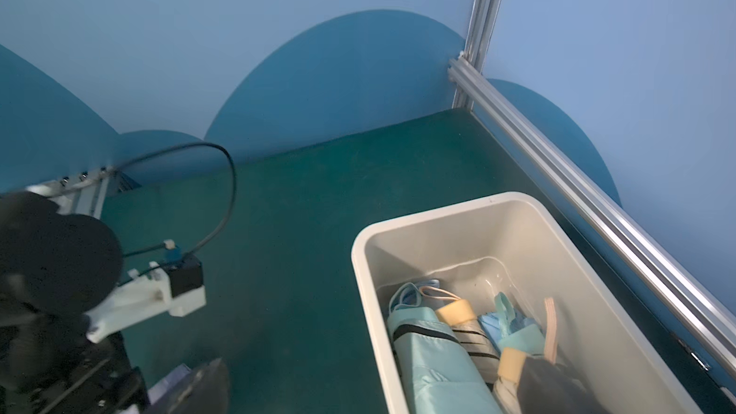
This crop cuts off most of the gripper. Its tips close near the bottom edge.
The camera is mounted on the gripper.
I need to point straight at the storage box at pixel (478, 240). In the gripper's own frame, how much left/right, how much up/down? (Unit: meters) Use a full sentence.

It's 0.128 m right and 0.112 m down in the gripper's frame.

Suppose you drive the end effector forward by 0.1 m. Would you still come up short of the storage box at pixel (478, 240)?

Yes.

